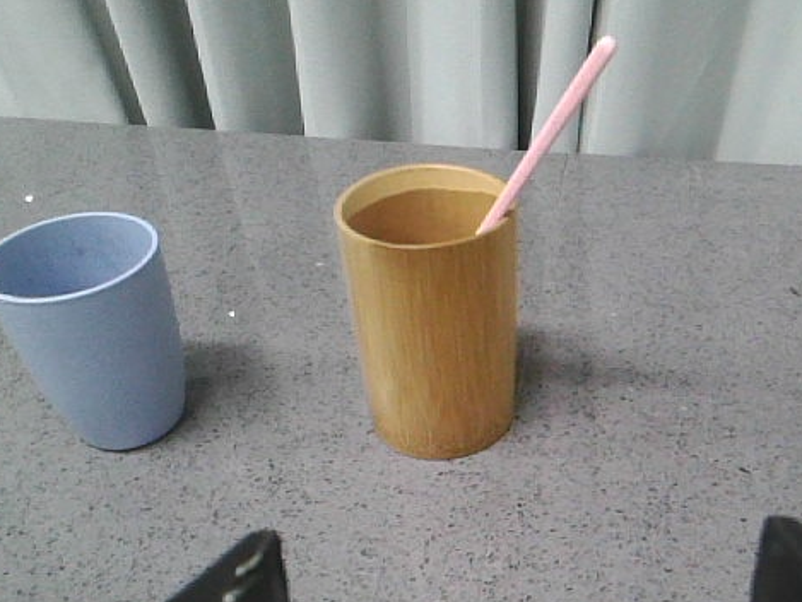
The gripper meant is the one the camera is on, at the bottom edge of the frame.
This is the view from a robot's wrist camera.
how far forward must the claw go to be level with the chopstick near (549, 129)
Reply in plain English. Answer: The fingertips would come level with the chopstick near (549, 129) after a forward move of 9.8 in.
